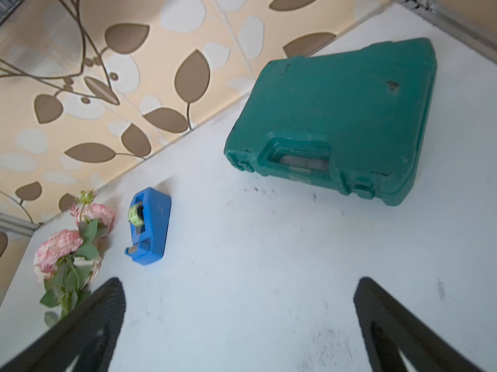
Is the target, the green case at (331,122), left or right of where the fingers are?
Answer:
right
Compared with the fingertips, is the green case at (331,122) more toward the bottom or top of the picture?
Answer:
top
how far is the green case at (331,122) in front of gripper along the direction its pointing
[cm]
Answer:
roughly 20.7cm
